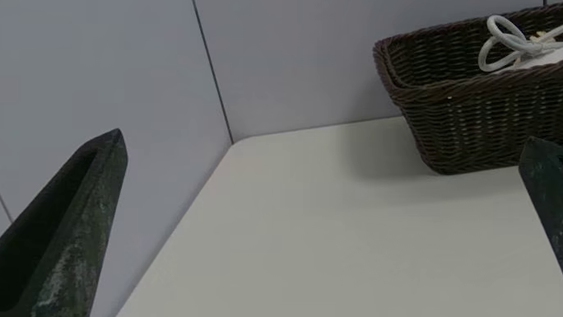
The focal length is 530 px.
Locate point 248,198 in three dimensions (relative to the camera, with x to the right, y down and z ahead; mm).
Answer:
(-34, 41, 555)

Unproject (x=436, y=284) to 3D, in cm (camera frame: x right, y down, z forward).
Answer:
(10.8, 8.7, 36.6)

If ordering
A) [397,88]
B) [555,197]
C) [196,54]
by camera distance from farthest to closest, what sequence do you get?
[196,54] > [397,88] > [555,197]

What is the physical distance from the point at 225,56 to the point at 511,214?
0.41 m

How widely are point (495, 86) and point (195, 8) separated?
38.7 cm

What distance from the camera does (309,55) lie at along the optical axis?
0.66 metres

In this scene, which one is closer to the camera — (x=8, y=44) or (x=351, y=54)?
(x=8, y=44)

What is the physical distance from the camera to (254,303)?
0.39 m

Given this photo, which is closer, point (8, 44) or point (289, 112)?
point (8, 44)

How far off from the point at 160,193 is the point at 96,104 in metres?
0.12

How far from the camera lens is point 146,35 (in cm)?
52.8

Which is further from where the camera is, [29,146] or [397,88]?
[397,88]

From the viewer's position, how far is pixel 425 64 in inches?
23.73

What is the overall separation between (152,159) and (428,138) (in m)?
0.26

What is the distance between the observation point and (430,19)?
614 millimetres

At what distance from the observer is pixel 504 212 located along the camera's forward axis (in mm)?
426

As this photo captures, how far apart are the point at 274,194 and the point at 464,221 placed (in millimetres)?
198

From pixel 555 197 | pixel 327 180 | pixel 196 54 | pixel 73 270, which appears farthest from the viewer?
pixel 196 54

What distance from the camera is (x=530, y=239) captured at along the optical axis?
0.39 m

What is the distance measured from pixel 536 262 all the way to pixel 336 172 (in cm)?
24.1

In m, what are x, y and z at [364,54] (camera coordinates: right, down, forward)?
(0.101, -0.126, 0.647)

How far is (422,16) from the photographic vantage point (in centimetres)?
61.4

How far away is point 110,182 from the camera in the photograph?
109 millimetres
